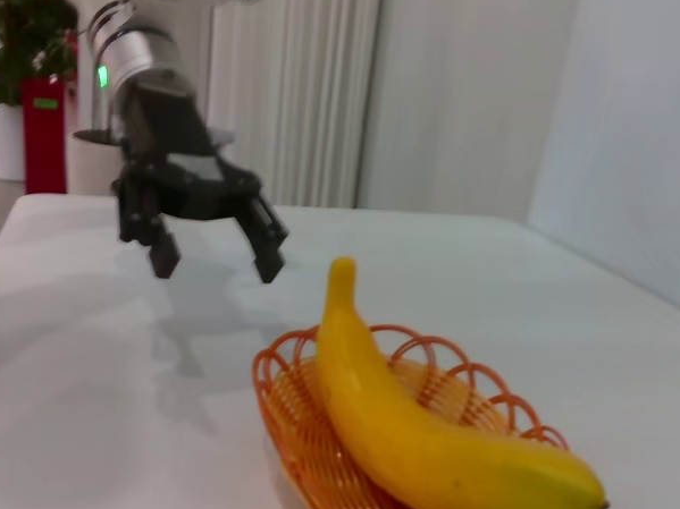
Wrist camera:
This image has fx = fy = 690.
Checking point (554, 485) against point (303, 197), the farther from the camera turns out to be point (303, 197).
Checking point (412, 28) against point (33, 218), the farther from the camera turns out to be point (412, 28).
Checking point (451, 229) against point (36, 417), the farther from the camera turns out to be point (451, 229).
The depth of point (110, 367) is 0.40 meters.
